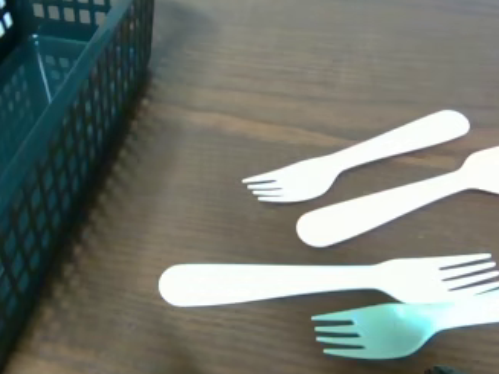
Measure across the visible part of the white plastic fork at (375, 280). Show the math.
True span ≈ 16.8 cm
Endpoints: (159, 288), (494, 276)
Span in the image = √((494 - 159)² + (288 - 276)²) = 335 px
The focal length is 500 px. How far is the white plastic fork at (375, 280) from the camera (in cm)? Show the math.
Distance from the camera = focal length × true span / span in the image = 500 × 16.8 / 335 = 25.1 cm
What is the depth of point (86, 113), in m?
0.227
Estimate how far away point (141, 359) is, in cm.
21.9
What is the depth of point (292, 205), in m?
0.275
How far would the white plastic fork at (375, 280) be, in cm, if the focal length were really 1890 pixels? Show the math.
Distance from the camera = focal length × true span / span in the image = 1890 × 16.8 / 335 = 94.8 cm
